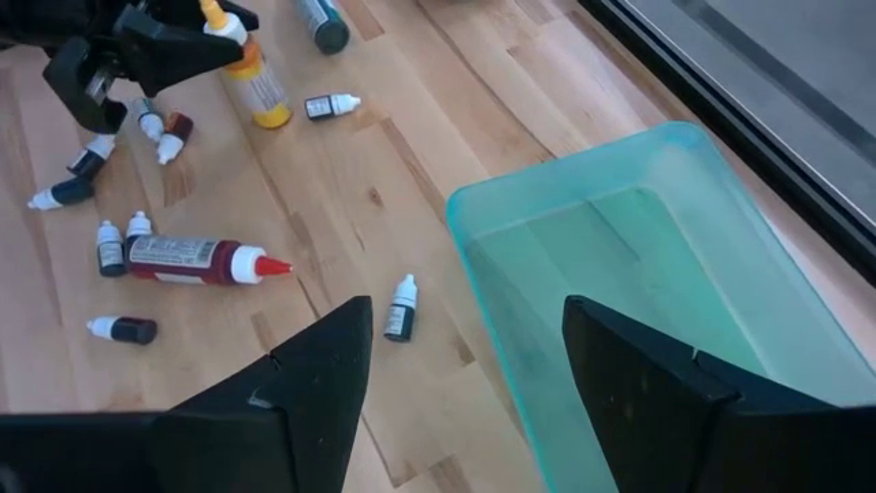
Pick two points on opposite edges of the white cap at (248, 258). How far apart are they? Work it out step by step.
Physical span ≈ 2.7 cm
Endpoints: (244, 282), (251, 245)
Span in pixels = √((251 − 244)² + (282 − 245)²) = 38 px
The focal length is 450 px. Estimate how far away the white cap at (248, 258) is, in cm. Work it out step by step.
Depth = focal length × physical span ÷ span in pixels = 450 × 2.7 ÷ 38 = 32.0 cm
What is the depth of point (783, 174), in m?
0.343
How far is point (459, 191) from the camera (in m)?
0.296
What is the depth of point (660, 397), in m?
0.072
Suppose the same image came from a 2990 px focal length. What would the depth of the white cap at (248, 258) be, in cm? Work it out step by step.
Depth = focal length × physical span ÷ span in pixels = 2990 × 2.7 ÷ 38 = 212.4 cm
